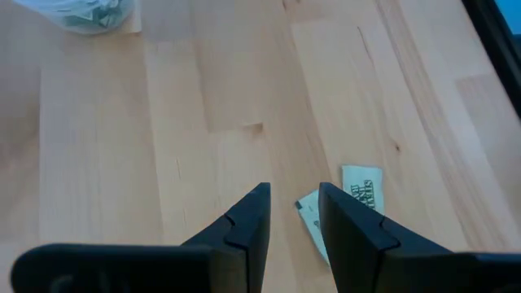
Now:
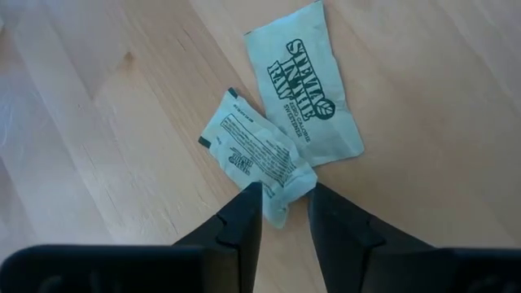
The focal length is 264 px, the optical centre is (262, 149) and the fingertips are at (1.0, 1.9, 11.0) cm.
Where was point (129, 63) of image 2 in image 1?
[258, 132]
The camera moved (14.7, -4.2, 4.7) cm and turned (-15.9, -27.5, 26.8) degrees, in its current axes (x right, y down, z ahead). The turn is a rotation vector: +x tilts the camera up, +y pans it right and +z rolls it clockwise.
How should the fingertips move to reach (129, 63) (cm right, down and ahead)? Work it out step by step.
In image 1: (258, 132)
Lens distortion: small
Without the rotation = (258, 132) rotated by (15.9, 27.5, -26.8) degrees = (365, 22)
Parallax in x = 365 − 129 = 236 px
Pixels from centre = 365 − 262 = 103 px
Depth = (focal length × move right − pixels from centre × move ahead) ÷ parallax = (264 × 14.7 − 103 × 4.7) ÷ 236 = (3880.8 − 484.1) ÷ 236 = 3396.7 ÷ 236 = 14.4 cm
Right of the camera = (x − centre x) × depth ÷ focal length = (129 − 262) × 14.4 ÷ 264 = -7.3 cm
Down from the camera = (y − centre y) × depth ÷ focal length = (63 − 149) × 14.4 ÷ 264 = -4.7 cm
Offset = (right, down, depth) − fingertips = (-7.3, -4.7, 14.4) − (1.0, 1.9, 11.0) = (-8.3, -6.6, 3.4) cm
If I closed now, would that point be between the fingertips? no
